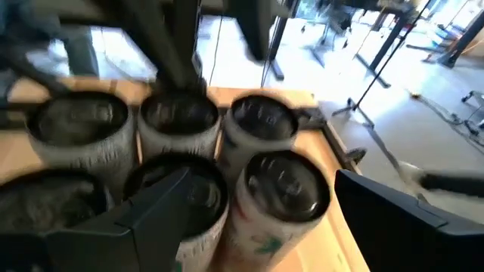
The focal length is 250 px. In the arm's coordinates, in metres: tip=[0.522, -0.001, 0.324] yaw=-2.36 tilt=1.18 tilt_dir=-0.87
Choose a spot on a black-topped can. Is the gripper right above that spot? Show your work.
Black-topped can: at (178, 117)
Spot straight below the gripper: (250, 223)
Offset right in the picture ≈ -0.053 m
Offset up in the picture ≈ 0.062 m
Picture right, in the arm's axes = (cos(yaw), sin(yaw)) = (cos(-2.36), sin(-2.36)) = (-0.710, -0.704)
Picture up, in the arm's axes = (-sin(yaw), cos(yaw)) = (0.704, -0.710)
Move = offset right × picture right + offset up × picture up = -0.053 × (-0.710, -0.704) + 0.062 × (0.704, -0.710) = (0.081, -0.007) m
New position = tip + move = (0.522, -0.001) + (0.081, -0.007) = (0.603, -0.008) m
Distance to move = √(0.081² + (-0.007)²) = 0.081 m
Lined up (within 0.02 m)? 0.081 ≥ 0.02, so no
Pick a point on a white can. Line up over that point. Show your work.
White can: at (262, 235)
Spot straight below the gripper: (250, 223)
Offset right in the picture ≈ 0.008 m
Offset up in the picture ≈ -0.003 m
Picture right, in the arm's axes = (cos(yaw), sin(yaw)) = (cos(-2.36), sin(-2.36)) = (-0.710, -0.704)
Picture up, in the arm's axes = (-sin(yaw), cos(yaw)) = (0.704, -0.710)
Move = offset right × picture right + offset up × picture up = 0.008 × (-0.710, -0.704) + (-0.003) × (0.704, -0.710) = (-0.008, -0.004) m
New position = tip + move = (0.522, -0.001) + (-0.008, -0.004) = (0.514, -0.005) m
Distance to move = √((-0.008)² + (-0.004)²) = 0.009 m
Lined up already (within 0.02 m)? 0.009 < 0.02, so yes
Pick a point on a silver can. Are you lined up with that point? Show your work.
Silver can: at (281, 199)
Spot straight below the gripper: (250, 223)
Offset right in the picture ≈ 0.016 m
Offset up in the picture ≈ 0.011 m
Picture right, in the arm's axes = (cos(yaw), sin(yaw)) = (cos(-2.36), sin(-2.36)) = (-0.710, -0.704)
Picture up, in the arm's axes = (-sin(yaw), cos(yaw)) = (0.704, -0.710)
Move = offset right × picture right + offset up × picture up = 0.016 × (-0.710, -0.704) + 0.011 × (0.704, -0.710) = (-0.004, -0.019) m
New position = tip + move = (0.522, -0.001) + (-0.004, -0.019) = (0.518, -0.020) m
Distance to move = √((-0.004)² + (-0.019)²) = 0.019 m
Lined up (within 0.02 m)? 0.019 < 0.02, so yes
